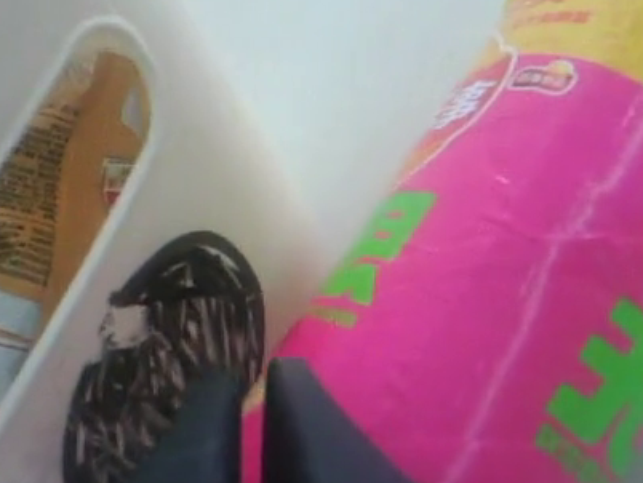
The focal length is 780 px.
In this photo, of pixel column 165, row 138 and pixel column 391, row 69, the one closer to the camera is pixel column 165, row 138.
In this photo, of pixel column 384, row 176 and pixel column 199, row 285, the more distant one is pixel column 384, row 176.
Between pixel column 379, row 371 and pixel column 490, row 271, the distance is 0.024 m.
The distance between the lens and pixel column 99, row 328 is 0.134 m.
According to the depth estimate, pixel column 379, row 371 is 0.125 m from the camera.
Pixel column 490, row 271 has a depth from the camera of 0.129 m.
